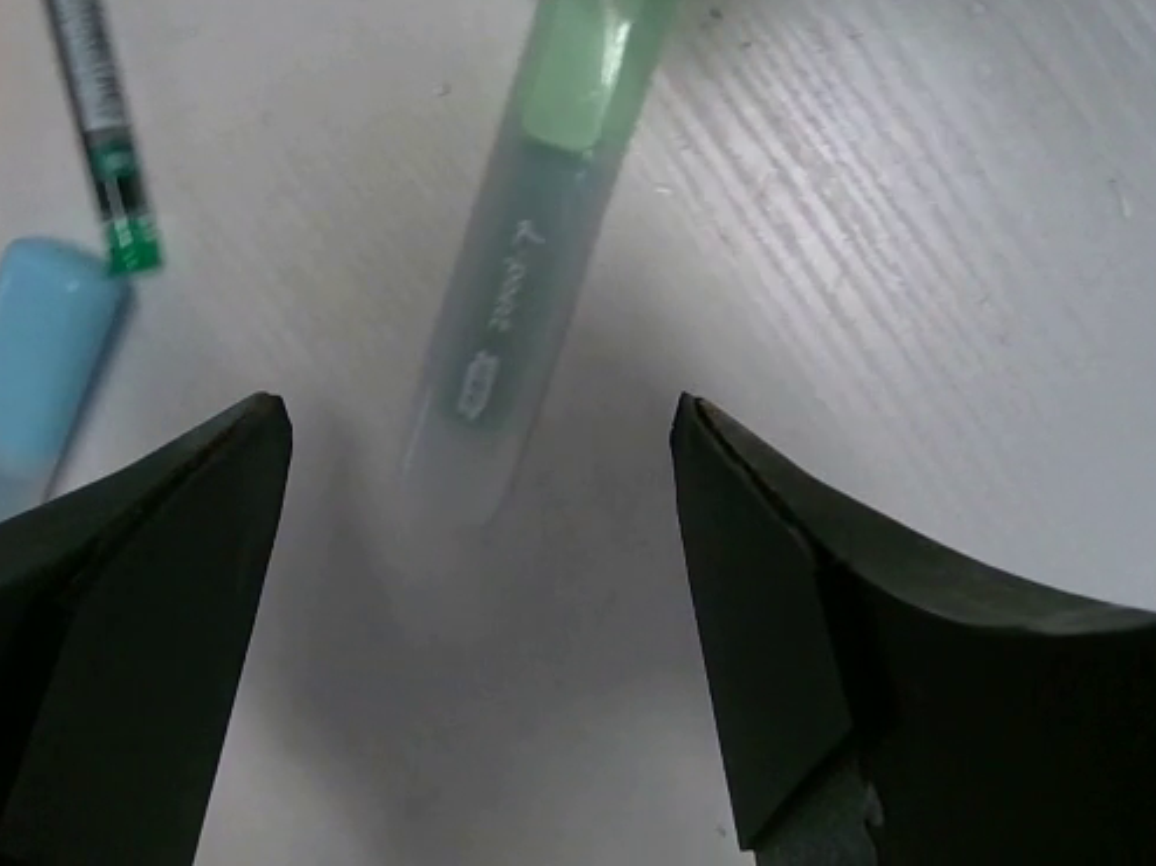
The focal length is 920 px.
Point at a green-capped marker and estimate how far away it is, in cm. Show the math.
Location: (537, 267)
Edges: (477, 197), (595, 237)
Size in pixels = √((595 - 477)² + (237 - 197)²) = 125 px
Actual size ≈ 2.4 cm
Distance from the camera = focal length × actual size / size in pixels = 920 × 2.4 / 125 = 17.7 cm
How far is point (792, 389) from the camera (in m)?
0.179
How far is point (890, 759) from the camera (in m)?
0.067
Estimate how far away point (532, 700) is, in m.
0.192
